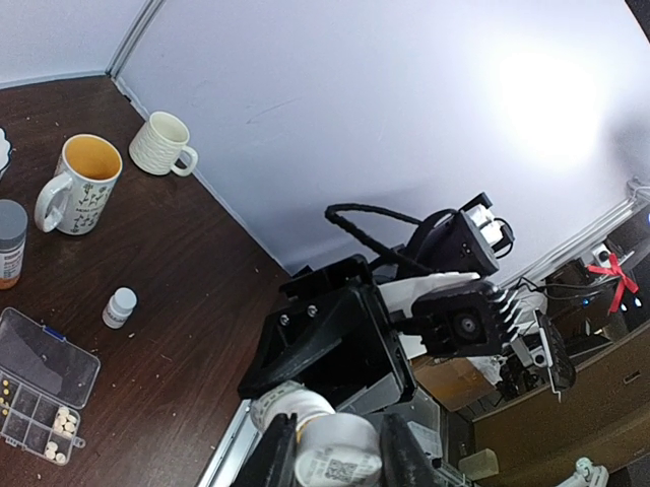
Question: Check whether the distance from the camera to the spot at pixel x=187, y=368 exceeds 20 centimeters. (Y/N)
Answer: Y

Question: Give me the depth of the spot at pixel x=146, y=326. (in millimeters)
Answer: ~420 millimeters

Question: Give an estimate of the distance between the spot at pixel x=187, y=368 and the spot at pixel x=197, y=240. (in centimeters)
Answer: ~24.8 centimeters

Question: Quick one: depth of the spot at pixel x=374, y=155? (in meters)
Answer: ~0.659 meters

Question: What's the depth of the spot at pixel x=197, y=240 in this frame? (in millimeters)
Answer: ~591 millimeters

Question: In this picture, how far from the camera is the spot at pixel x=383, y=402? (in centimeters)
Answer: ~17.6 centimeters

